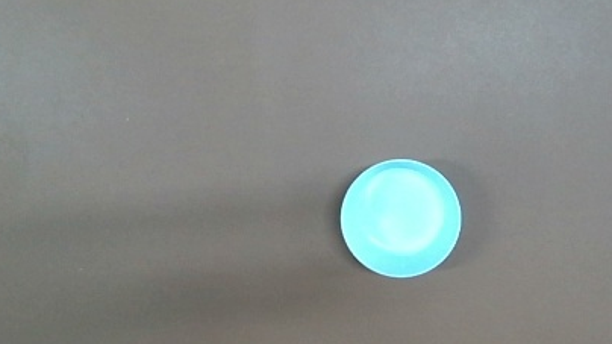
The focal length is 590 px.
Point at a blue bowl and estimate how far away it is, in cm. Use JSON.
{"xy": [399, 208], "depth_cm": 62.1}
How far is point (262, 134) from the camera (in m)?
0.625
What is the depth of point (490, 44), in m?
0.604
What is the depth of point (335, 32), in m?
0.609
